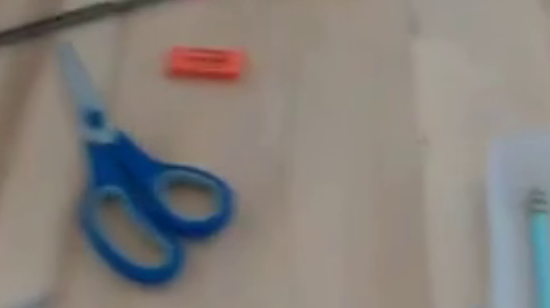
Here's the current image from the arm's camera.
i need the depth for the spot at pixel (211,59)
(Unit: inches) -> 16.9 in
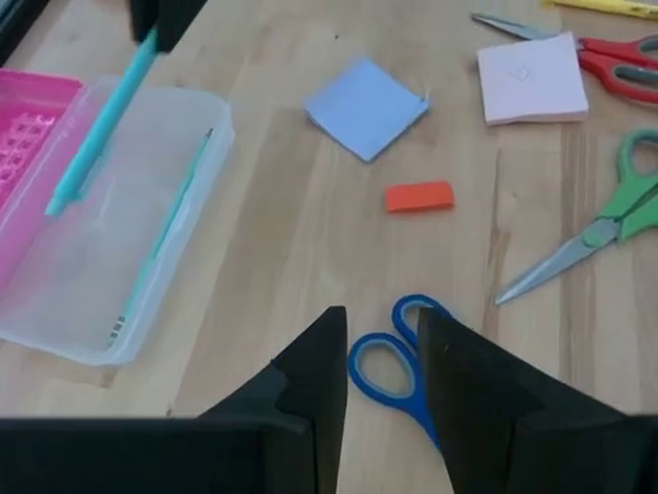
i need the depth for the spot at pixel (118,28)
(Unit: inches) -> 18.2 in
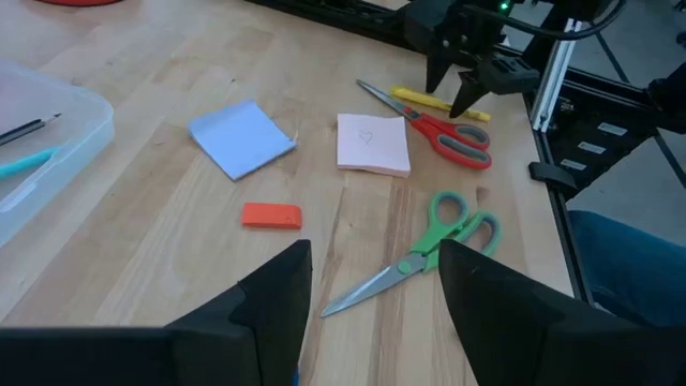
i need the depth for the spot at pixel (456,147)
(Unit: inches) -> 15.8 in
